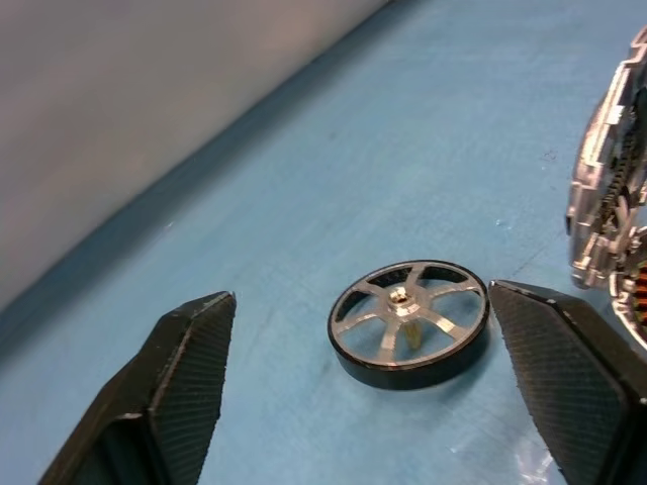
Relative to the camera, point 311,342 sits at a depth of 24cm.
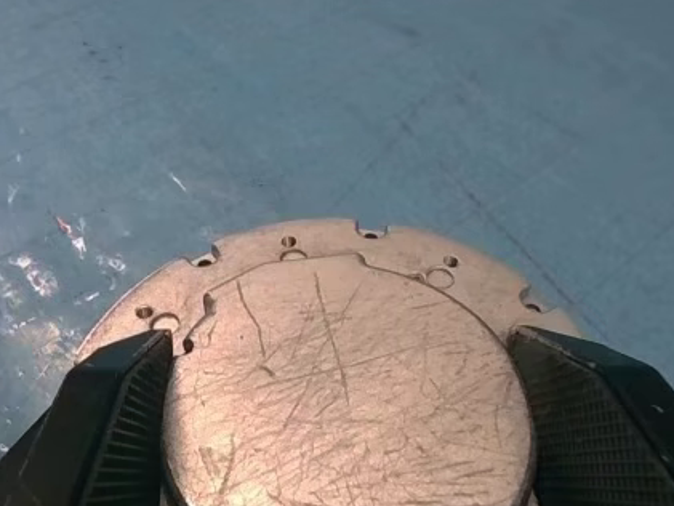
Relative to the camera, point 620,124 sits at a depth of 23cm.
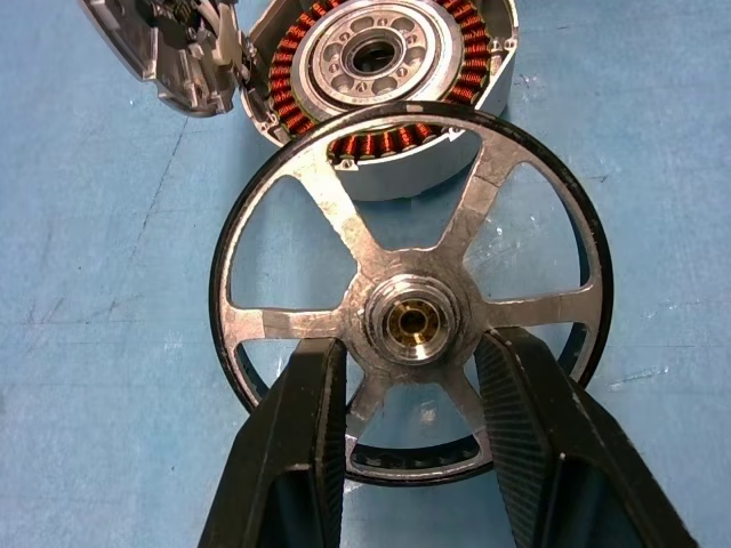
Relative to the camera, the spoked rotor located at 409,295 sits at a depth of 9cm.
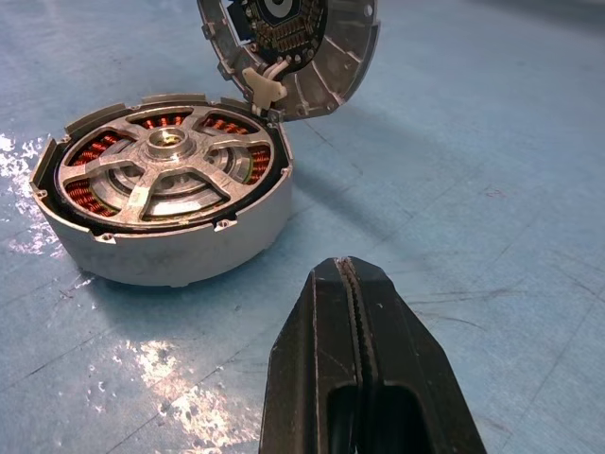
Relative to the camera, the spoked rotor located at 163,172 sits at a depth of 14cm.
